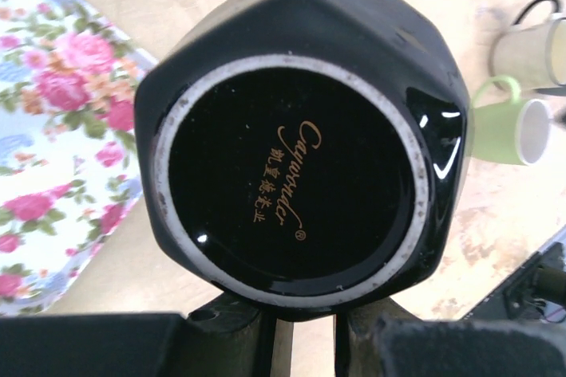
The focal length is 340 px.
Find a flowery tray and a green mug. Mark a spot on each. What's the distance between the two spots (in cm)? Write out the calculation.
Flowery tray: pixel (68, 66), depth ≈ 24.9 cm
Green mug: pixel (512, 122), depth ≈ 40.2 cm
Offset in the image plane ≈ 40.7 cm
Depth offset = 40.2 − 24.9 = 15.3 cm
Straight-line distance = √(offset in the image plane² + depth offset²) = √(40.7² + 15.3²) = 43.5 cm
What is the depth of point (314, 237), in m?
0.078
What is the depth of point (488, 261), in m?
0.582
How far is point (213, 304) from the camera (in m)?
0.079
